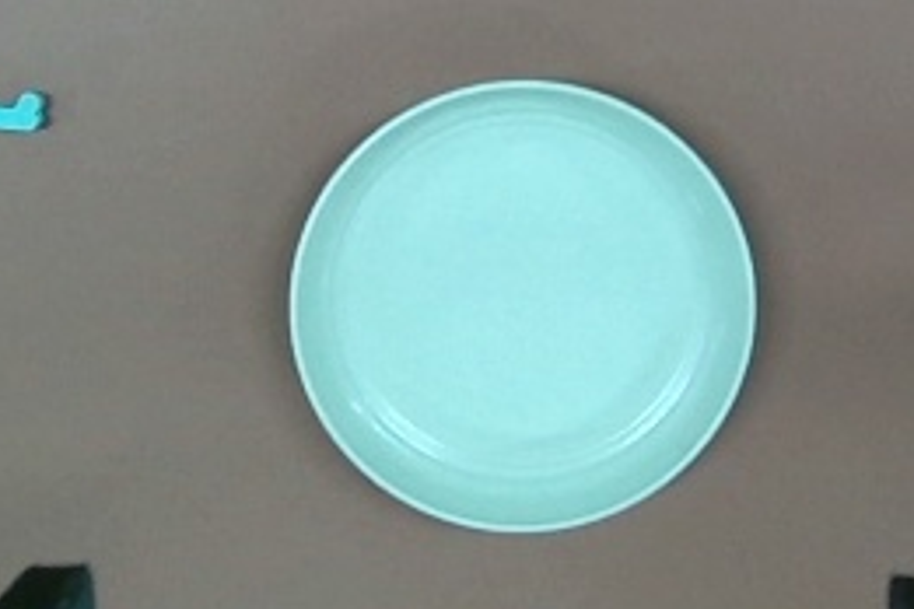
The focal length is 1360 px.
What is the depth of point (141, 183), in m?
0.587
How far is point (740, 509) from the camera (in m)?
0.618
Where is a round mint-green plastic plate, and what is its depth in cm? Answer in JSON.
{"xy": [527, 281], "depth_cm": 59.7}
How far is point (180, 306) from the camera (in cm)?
59.4
